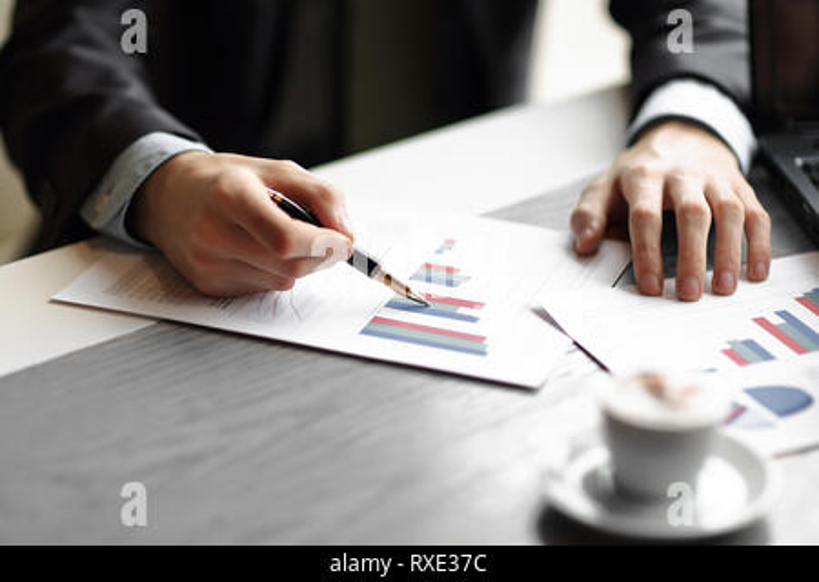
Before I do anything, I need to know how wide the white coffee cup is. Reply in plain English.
2.2 inches, roughly.
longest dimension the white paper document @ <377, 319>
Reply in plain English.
close to 12.4 inches
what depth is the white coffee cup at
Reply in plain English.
Somewhere near 22.8 inches.
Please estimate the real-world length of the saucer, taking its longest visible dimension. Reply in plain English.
About 4.0 inches.
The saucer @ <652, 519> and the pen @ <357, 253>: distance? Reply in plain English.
~10.0 inches
